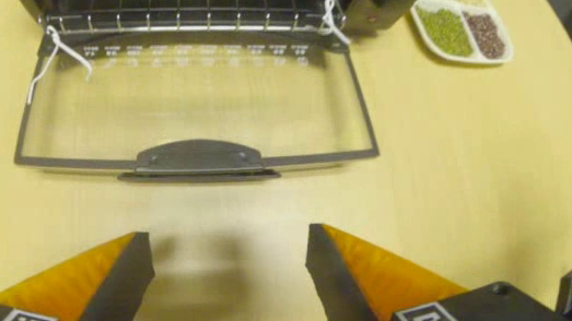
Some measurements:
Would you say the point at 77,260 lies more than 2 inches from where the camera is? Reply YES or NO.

YES

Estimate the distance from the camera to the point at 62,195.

About 9.2 inches

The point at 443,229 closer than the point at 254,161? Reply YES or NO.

NO

